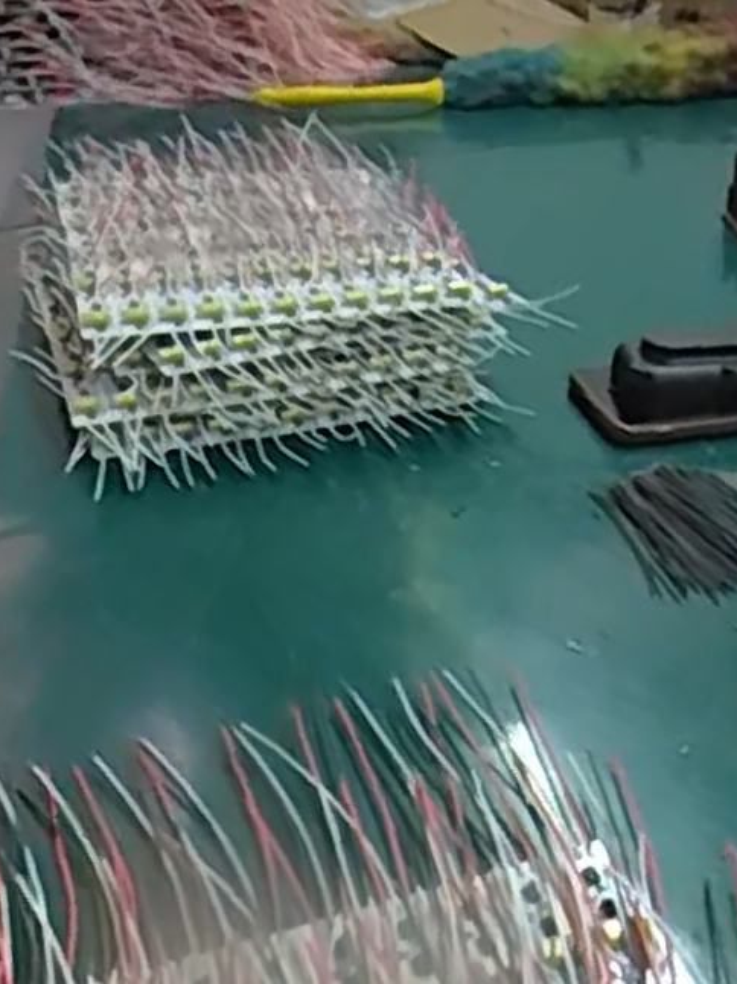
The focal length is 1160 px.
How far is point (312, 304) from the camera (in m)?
0.634
